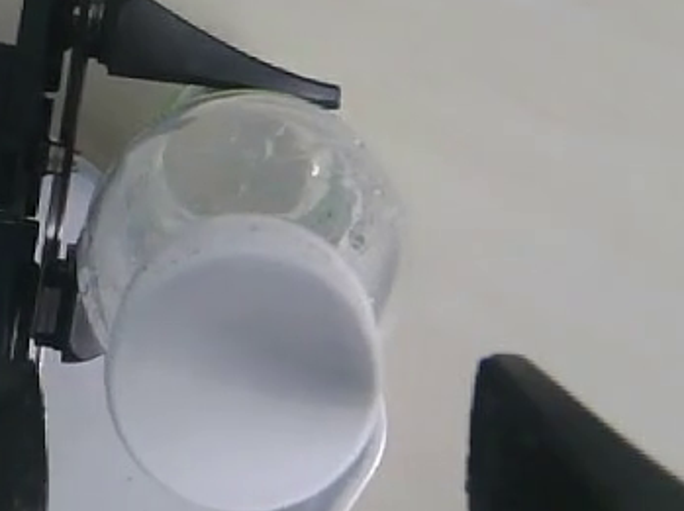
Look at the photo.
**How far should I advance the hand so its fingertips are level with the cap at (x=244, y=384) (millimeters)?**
approx. 13 millimeters

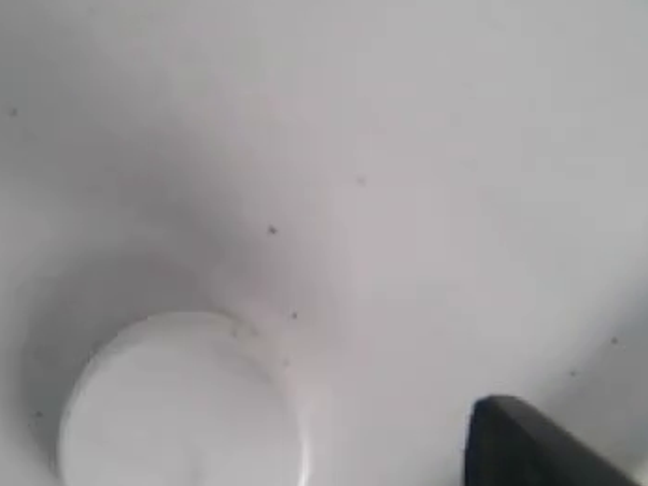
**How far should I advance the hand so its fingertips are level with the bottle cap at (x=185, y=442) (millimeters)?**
approx. 31 millimeters

